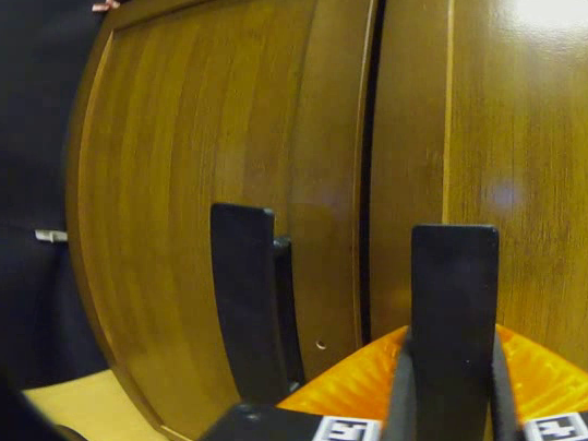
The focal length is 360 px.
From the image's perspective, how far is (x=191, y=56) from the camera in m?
0.20

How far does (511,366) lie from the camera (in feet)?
0.30

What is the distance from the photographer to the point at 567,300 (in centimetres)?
11.6

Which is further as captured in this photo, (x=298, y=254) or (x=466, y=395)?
(x=298, y=254)

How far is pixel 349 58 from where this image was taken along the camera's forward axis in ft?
0.50

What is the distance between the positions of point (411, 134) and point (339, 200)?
4.8 centimetres

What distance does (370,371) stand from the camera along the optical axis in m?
0.11

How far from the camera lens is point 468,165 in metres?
0.13

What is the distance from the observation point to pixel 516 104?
117 millimetres

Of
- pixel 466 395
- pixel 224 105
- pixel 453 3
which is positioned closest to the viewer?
pixel 466 395

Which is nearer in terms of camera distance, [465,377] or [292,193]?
[465,377]

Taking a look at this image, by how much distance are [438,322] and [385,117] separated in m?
0.10

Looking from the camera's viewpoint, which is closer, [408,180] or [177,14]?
[408,180]

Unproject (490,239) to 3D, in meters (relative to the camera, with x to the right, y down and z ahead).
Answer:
(0.061, 0.008, 0.097)

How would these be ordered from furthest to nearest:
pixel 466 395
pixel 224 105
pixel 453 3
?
1. pixel 224 105
2. pixel 453 3
3. pixel 466 395

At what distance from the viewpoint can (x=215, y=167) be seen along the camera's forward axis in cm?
19.2

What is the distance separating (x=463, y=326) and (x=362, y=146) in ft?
0.32

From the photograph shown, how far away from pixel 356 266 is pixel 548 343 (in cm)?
10.0

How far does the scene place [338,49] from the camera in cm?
15.4

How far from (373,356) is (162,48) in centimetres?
24.3

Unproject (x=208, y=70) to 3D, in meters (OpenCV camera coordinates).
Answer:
(-0.059, -0.095, 0.192)

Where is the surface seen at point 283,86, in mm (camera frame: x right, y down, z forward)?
(-10, -75, 169)

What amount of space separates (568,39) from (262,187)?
17.1 cm
